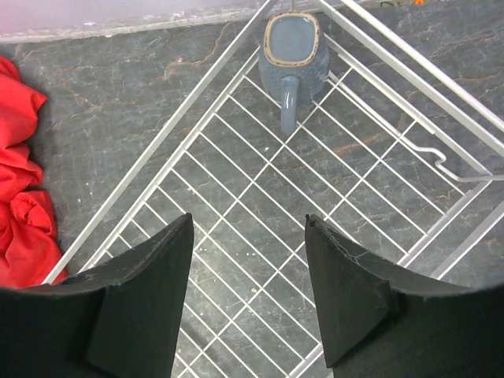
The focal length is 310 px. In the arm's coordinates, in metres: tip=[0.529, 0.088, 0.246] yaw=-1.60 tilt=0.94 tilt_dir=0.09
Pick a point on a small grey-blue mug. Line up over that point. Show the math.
Small grey-blue mug: at (294, 51)
Going straight down, the gripper lands at: (280, 211)
Offset right in the picture ≈ 0.021 m
Offset up in the picture ≈ 0.128 m
Picture right, in the arm's axes = (cos(yaw), sin(yaw)) = (cos(-1.60), sin(-1.60)) = (-0.029, -1.000)
Picture up, in the arm's axes = (-sin(yaw), cos(yaw)) = (1.000, -0.029)
Move = offset right * picture right + offset up * picture up = 0.021 * (-0.029, -1.000) + 0.128 * (1.000, -0.029) = (0.127, -0.025) m
Goal = tip + move = (0.529, 0.088) + (0.127, -0.025) = (0.656, 0.063) m
Length of the move = sqrt(0.127^2 + (-0.025)^2) = 0.129 m
Lined up to begin with (within 0.02 m)? 0.129 >= 0.02, so no
